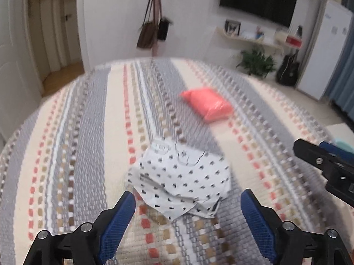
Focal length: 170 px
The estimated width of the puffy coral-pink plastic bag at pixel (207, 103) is 4 cm.
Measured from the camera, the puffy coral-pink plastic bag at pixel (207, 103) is 20 cm away.
